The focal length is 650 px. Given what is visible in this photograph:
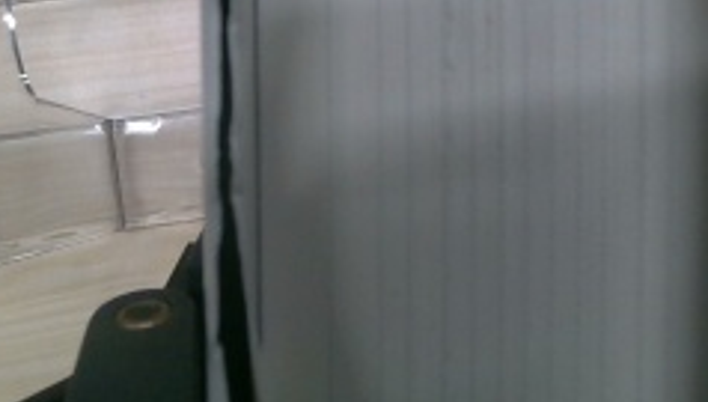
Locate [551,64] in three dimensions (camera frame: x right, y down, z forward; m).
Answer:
(0.020, -0.014, 0.064)

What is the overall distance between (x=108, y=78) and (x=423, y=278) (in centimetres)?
23.5

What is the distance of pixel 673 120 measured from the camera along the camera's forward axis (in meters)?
0.06

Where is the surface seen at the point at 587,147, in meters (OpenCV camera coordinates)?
(0.023, -0.005, 0.064)

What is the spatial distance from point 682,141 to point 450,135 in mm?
23

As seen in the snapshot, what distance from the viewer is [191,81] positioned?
0.877 ft

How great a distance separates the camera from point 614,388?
0.220 ft

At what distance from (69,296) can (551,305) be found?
9.85 inches

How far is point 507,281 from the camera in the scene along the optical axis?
66 mm

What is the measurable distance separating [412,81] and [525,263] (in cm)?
2.2

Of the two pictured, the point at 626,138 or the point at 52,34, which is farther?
the point at 52,34

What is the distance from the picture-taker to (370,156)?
6.5 cm

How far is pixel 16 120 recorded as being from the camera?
265mm

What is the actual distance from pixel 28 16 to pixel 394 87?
249mm

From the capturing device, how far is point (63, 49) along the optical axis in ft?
0.86

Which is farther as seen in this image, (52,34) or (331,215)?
(52,34)

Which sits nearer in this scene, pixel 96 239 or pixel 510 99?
pixel 510 99

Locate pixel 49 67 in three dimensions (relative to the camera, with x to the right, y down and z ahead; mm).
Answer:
(-126, -56, 263)

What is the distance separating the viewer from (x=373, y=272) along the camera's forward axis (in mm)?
66

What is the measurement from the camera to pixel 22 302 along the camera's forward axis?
271 millimetres

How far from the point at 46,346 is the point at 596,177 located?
0.27 m
